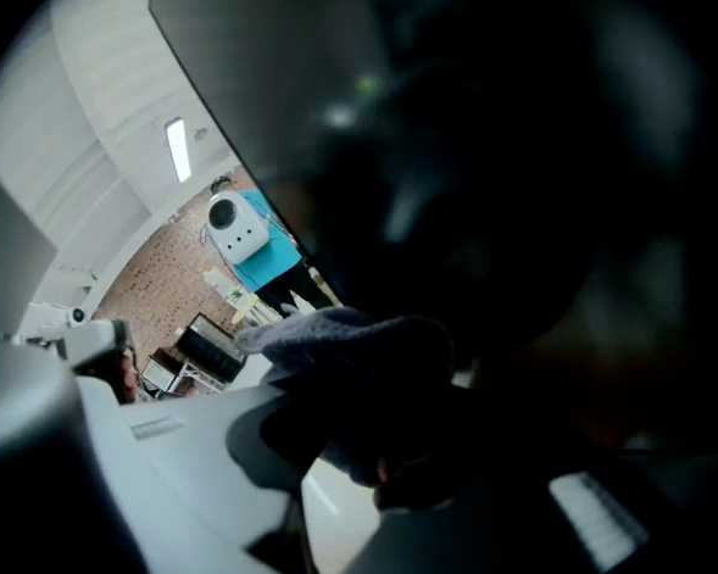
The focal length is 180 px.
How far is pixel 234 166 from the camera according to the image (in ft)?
8.469

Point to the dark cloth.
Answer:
(351,346)

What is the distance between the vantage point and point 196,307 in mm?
2443

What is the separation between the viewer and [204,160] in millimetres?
2192

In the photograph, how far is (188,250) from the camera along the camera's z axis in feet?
7.551

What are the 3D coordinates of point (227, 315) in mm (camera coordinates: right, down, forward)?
(-2306, 500, 2795)

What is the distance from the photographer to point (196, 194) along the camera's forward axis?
2266 millimetres

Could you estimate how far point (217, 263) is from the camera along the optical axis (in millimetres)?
2643

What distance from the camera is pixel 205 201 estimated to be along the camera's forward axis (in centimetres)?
238.4

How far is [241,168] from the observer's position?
8.761ft
